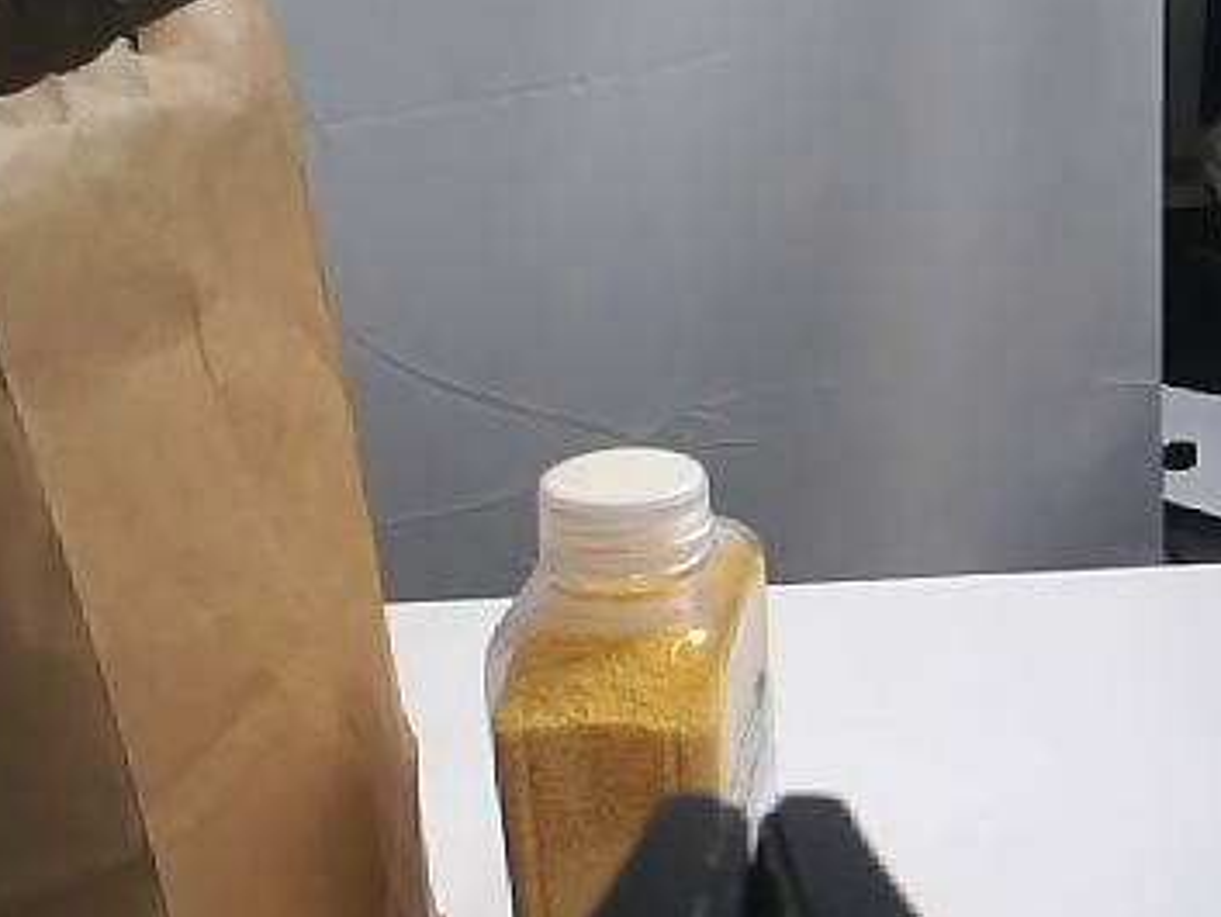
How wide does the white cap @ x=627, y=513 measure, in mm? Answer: 39mm
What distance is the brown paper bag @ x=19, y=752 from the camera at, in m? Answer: 0.290m
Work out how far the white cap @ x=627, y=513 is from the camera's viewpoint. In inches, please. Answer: 14.9in
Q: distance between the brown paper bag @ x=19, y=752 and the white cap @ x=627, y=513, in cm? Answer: 13.8cm
